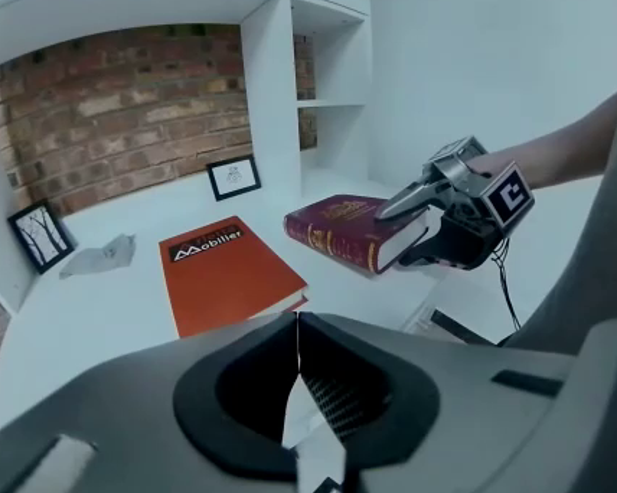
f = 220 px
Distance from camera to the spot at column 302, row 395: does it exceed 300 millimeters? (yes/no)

No

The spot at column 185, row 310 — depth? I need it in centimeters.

25.6 centimeters

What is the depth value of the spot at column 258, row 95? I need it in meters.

0.482 meters

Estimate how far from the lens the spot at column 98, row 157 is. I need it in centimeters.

41.1 centimeters

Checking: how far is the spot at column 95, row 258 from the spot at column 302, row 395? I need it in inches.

18.4 inches

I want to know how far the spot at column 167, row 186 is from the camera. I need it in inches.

20.3 inches

